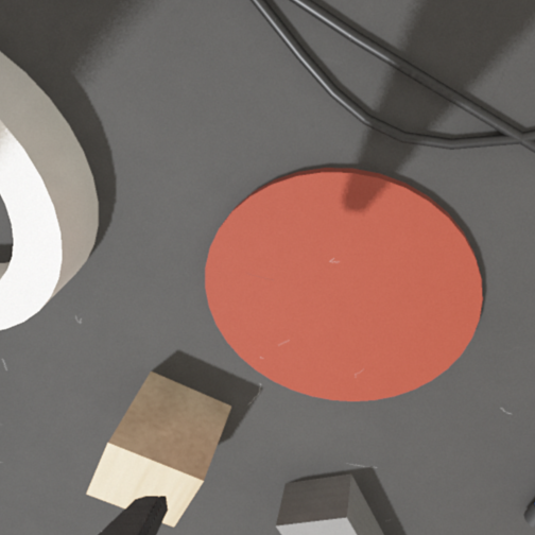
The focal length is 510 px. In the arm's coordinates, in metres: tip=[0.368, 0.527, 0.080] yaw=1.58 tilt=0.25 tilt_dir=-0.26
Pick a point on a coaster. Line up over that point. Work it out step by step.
Coaster: pixel (344, 285)
Where the gripper would land: (377, 295)
Gap right in the image ≈ -0.012 m
Gap up in the image ≈ 0.004 m
Image right, in the arm's axes = (cos(yaw), sin(yaw)) = (cos(1.58), sin(1.58)) = (-0.009, 1.000)
Image up, in the arm's axes = (-sin(yaw), cos(yaw)) = (-1.000, -0.009)
Move = gap right × image right + gap up × image up = -0.012 × (-0.009, 1.000) + 0.004 × (-1.000, -0.009) = (-0.004, -0.012) m
New position = tip + move = (0.368, 0.527) + (-0.004, -0.012) = (0.364, 0.515) m
Length of the move = √((-0.004)² + (-0.012)²) = 0.013 m
Lined up to begin with (within 0.02 m)? 0.013 < 0.02, so yes
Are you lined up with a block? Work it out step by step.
Block: pixel (160, 447)
Where the gripper would land: (377, 295)
Gap right in the image ≈ -0.083 m
Gap up in the image ≈ -0.059 m
Image right, in the arm's axes = (cos(yaw), sin(yaw)) = (cos(1.58), sin(1.58)) = (-0.009, 1.000)
Image up, in the arm's axes = (-sin(yaw), cos(yaw)) = (-1.000, -0.009)
Move = gap right × image right + gap up × image up = -0.083 × (-0.009, 1.000) + (-0.059) × (-1.000, -0.009) = (0.060, -0.082) m
New position = tip + move = (0.368, 0.527) + (0.060, -0.082) = (0.428, 0.445) m
Length of the move = √(0.060² + (-0.082)²) = 0.102 m
Lined up (within 0.02 m)? 0.102 ≥ 0.02, so no
